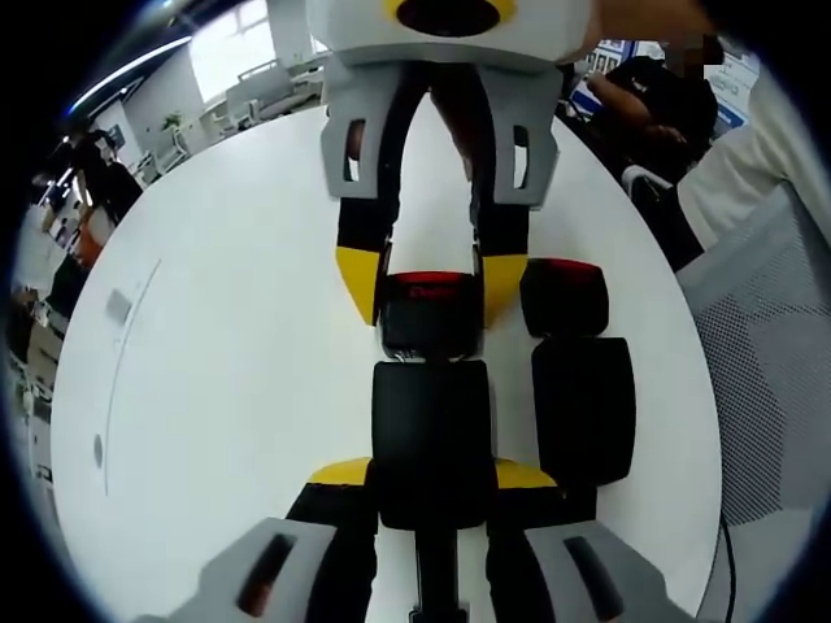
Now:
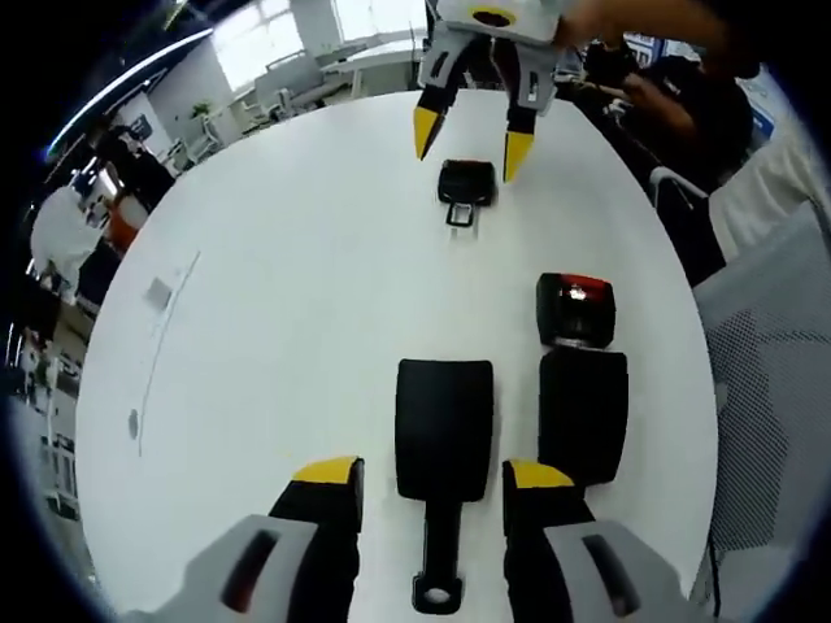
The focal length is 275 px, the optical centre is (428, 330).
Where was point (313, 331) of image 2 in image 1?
[278, 338]
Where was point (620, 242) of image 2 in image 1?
[599, 230]
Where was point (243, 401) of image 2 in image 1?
[208, 419]
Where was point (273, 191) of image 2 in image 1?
[238, 196]
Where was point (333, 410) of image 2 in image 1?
[303, 425]
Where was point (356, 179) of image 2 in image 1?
[323, 179]
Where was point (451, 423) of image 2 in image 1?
[441, 430]
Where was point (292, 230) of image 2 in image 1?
[256, 233]
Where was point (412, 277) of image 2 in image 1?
hidden
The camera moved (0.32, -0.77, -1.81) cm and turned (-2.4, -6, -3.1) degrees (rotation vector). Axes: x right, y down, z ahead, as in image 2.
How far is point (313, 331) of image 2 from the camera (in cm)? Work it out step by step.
Same point in image 1: (278, 338)
Lens distortion: too large to triangulate
Estimated depth ≈ 18.9 cm
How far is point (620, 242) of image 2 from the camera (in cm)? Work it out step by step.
Same point in image 1: (599, 230)
Lens distortion: too large to triangulate
Estimated depth ≈ 19.7 cm
